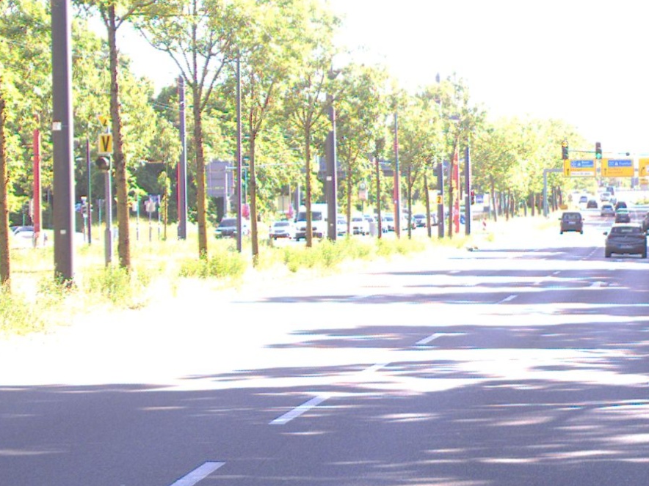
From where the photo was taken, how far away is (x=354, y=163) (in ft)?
255

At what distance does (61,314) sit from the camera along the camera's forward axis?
31.3 metres

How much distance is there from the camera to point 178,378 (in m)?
24.0

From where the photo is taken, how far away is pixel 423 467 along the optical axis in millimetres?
15613

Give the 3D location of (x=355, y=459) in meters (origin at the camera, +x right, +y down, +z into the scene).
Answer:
(0.20, 1.39, 16.17)

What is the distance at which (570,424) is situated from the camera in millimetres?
18777

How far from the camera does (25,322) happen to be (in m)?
29.1

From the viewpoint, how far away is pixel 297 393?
72.6 feet

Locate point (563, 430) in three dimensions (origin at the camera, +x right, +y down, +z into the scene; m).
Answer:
(1.74, 1.36, 18.29)

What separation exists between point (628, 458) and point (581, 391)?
6.22 metres

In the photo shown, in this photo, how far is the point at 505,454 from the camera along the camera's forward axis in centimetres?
1649

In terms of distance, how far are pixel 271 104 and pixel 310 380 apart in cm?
3834

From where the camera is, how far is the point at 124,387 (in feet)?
75.0

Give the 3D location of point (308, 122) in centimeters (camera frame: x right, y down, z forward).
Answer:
(-46, -351, 7379)

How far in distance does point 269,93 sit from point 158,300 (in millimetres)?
23983
